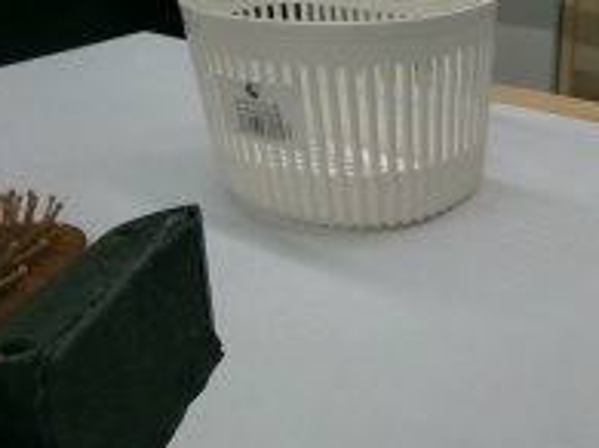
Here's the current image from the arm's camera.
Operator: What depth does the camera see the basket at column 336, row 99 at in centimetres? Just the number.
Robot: 28.6
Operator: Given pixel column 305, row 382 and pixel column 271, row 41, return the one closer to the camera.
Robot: pixel column 305, row 382
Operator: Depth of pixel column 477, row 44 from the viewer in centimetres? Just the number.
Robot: 28.8
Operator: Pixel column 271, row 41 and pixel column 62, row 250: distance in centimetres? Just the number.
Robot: 12.3
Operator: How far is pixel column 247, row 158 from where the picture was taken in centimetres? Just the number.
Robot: 33.2
